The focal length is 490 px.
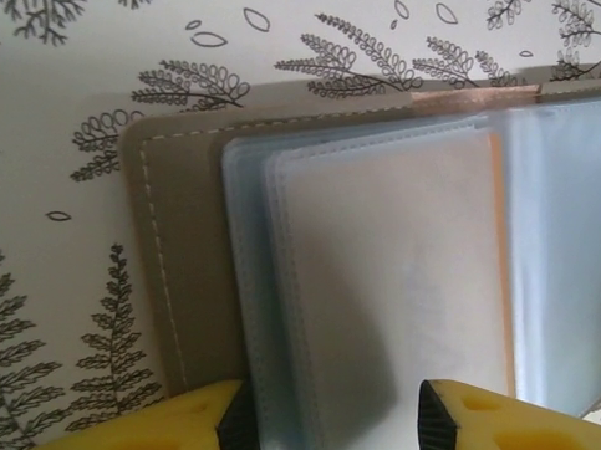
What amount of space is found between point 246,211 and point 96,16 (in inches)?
1.56

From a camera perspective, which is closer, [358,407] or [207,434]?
[207,434]

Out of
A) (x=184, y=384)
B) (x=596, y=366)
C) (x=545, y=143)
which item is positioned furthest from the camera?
(x=596, y=366)

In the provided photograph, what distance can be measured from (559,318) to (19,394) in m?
0.13

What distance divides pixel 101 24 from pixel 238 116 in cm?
2.7

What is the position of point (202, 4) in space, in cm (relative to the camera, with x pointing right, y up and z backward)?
(-1.7, 3.9, -8.6)

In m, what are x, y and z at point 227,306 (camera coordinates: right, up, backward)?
(-0.014, -0.015, -0.093)

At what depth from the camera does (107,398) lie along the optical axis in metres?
0.09

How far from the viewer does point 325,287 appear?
9.0 cm

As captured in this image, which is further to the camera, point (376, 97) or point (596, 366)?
point (596, 366)

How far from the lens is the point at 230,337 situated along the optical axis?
0.09m

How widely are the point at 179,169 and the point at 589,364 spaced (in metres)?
0.13

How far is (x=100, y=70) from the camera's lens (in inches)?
3.16

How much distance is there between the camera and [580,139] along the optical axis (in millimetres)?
120

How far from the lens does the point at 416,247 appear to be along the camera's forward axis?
9.8 centimetres

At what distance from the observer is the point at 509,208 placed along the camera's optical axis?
0.11 meters

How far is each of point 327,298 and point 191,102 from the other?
4.3cm

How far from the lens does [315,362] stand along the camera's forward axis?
0.09m

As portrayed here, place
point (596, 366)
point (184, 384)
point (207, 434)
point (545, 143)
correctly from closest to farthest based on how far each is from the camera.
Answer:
point (207, 434) → point (184, 384) → point (545, 143) → point (596, 366)

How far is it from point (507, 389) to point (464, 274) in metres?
0.04

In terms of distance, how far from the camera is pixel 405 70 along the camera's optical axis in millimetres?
107

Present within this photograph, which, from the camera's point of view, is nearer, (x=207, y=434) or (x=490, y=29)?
(x=207, y=434)

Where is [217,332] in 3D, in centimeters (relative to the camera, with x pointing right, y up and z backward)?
(-1.6, -2.0, -9.3)
